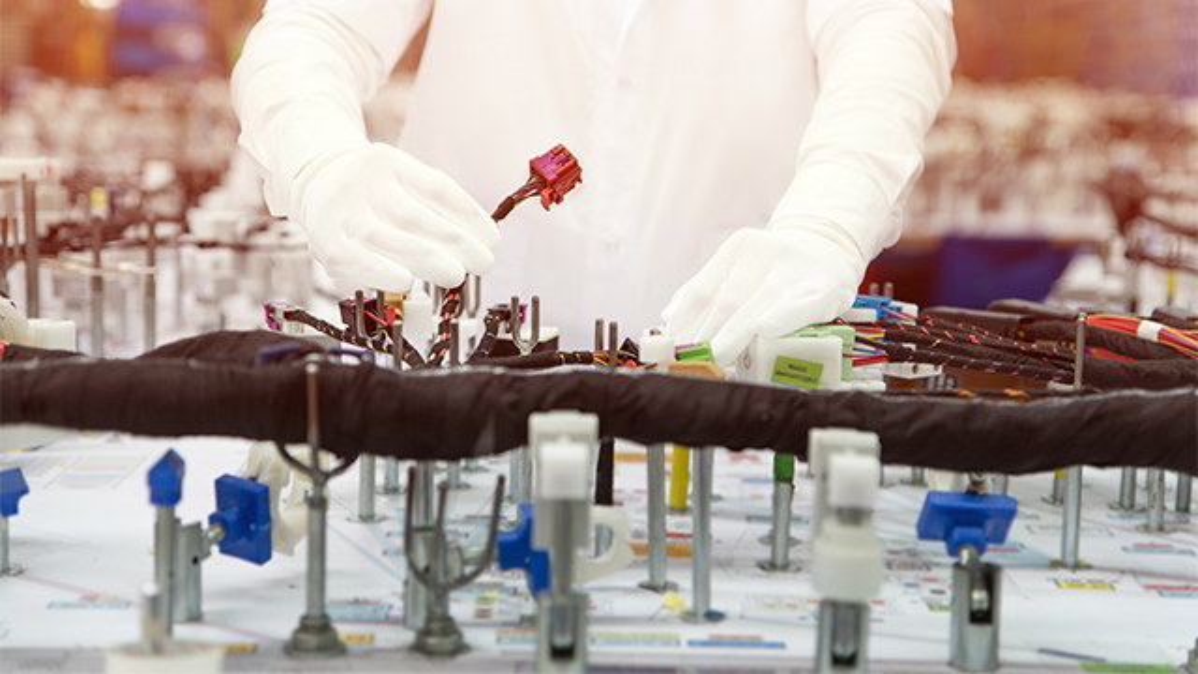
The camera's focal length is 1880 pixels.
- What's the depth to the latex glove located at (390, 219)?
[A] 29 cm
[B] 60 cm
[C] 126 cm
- [C]
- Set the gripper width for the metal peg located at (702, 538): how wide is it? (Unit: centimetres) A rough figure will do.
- 1 cm
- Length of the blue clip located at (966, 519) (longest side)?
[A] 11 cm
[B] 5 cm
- [B]
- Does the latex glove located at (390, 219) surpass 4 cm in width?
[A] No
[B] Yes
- [B]
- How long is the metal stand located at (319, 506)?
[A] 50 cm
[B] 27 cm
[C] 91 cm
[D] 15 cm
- [D]
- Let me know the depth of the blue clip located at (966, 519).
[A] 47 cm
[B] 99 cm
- [B]
